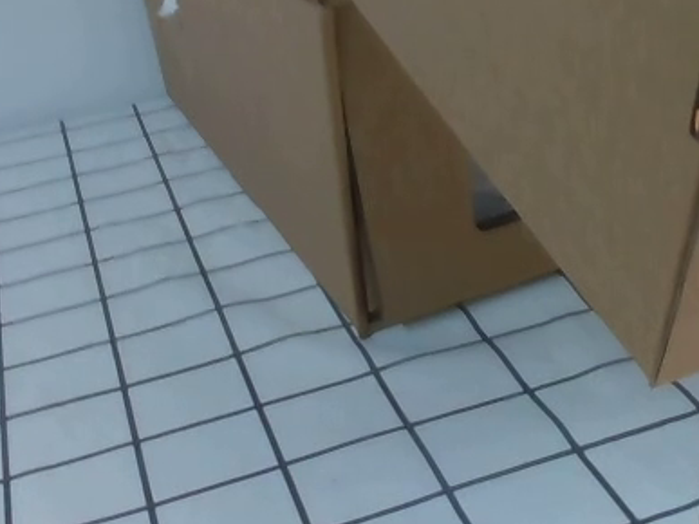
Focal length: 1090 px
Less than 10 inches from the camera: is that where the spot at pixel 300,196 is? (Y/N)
N

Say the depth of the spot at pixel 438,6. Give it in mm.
Estimated at 304 millimetres.

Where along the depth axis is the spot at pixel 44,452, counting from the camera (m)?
Roughly 0.418 metres from the viewpoint.

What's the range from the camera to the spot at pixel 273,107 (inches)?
Somewhere near 19.0 inches.

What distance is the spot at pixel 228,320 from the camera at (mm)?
486 millimetres, roughly.

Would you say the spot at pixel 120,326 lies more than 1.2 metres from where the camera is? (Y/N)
N

